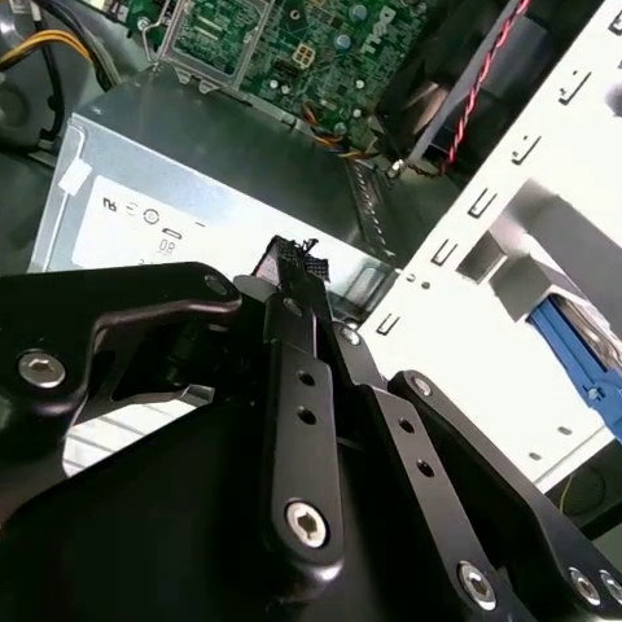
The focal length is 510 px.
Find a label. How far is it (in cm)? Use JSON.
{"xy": [127, 230], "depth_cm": 21.2}
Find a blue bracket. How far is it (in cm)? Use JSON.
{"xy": [600, 385], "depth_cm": 28.2}
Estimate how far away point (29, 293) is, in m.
0.08
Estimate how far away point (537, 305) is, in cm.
34.9
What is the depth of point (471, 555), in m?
0.07
